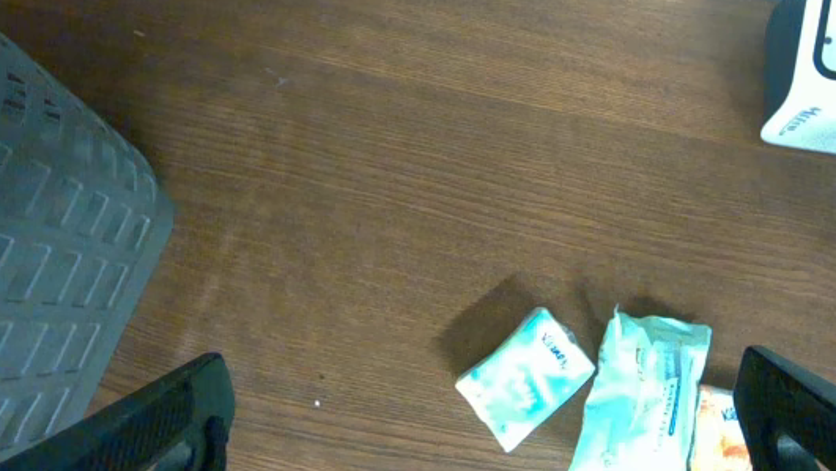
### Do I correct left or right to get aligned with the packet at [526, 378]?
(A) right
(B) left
(A)

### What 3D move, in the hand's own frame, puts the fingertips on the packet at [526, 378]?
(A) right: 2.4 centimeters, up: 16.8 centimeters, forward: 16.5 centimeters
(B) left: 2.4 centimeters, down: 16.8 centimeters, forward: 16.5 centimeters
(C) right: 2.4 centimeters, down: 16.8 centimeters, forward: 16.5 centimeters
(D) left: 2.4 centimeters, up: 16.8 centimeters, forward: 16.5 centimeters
(C)

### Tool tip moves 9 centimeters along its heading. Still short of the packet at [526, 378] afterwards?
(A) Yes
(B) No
(A)

